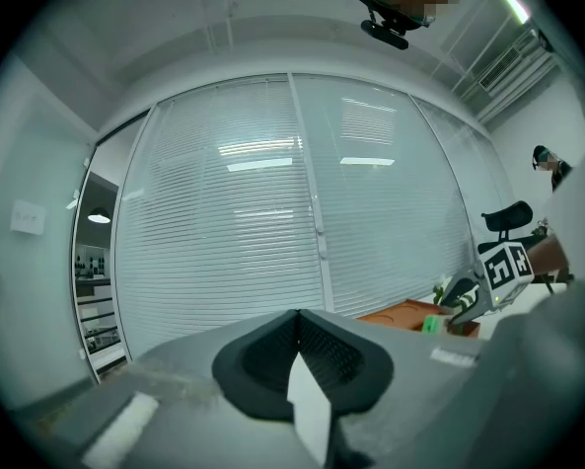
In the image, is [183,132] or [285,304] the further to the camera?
[183,132]

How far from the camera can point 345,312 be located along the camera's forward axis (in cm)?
53.6

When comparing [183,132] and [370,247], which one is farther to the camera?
[183,132]

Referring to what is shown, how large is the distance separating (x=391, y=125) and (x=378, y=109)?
160mm

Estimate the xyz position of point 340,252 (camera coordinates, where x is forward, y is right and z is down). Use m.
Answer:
(0.573, 0.191, 0.071)

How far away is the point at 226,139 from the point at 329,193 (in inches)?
22.85

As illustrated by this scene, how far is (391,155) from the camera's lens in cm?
66.6

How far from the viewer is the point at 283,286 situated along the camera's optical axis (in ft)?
1.775

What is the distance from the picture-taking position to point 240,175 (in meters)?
0.607

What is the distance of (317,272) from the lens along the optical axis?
1.823 ft

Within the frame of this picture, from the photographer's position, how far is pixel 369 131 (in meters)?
0.683

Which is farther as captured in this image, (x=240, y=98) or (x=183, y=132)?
(x=240, y=98)

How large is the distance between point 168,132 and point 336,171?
1.022 m

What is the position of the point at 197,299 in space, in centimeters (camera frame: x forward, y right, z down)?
(51.3, -37.9, 26.4)

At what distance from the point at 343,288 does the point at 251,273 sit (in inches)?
14.30

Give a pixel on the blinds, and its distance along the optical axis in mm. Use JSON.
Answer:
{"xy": [268, 205], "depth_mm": 590}

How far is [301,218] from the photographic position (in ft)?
1.924

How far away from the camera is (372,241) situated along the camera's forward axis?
1.926ft
